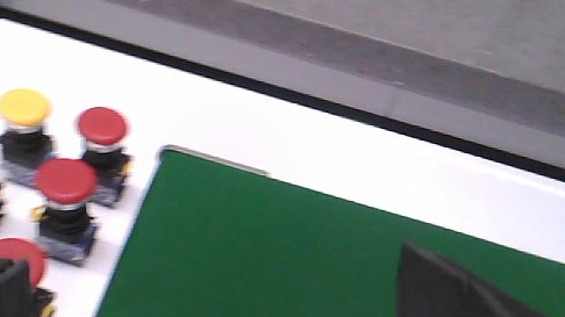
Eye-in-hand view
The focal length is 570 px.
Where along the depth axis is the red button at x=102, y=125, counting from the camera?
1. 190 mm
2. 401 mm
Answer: 2.
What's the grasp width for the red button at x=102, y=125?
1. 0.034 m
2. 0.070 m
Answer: 1.
